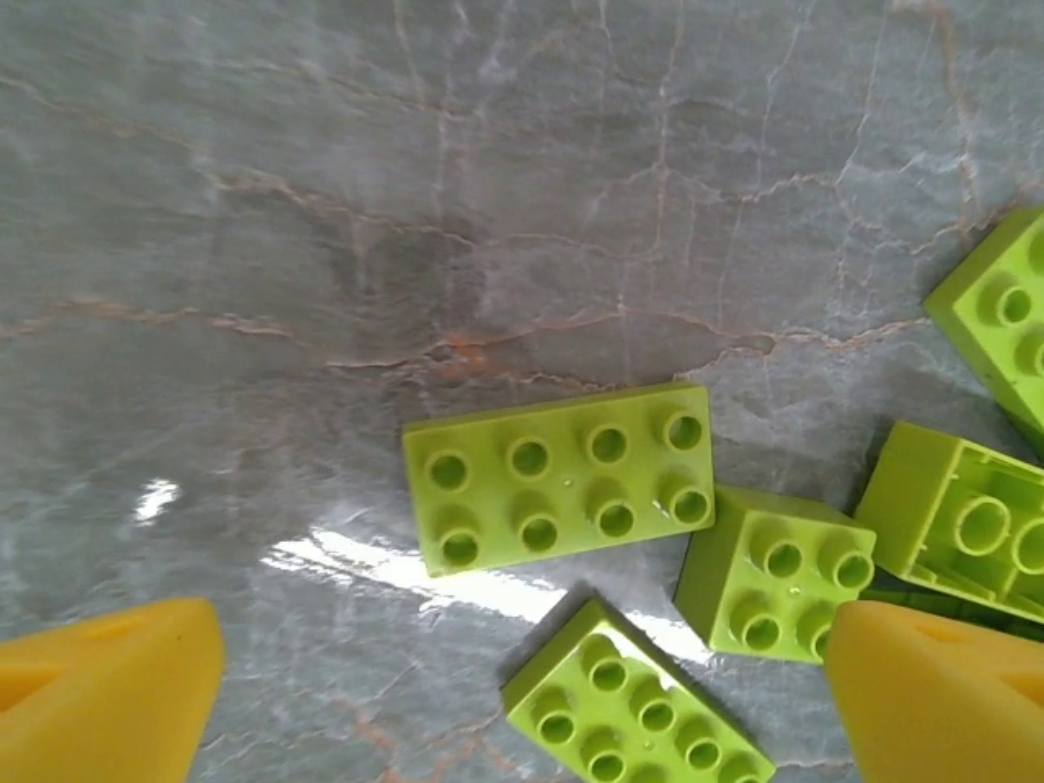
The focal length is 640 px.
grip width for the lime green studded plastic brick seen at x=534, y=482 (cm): 3.1
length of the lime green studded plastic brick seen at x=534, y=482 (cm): 6.3
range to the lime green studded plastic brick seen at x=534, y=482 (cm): 13.1
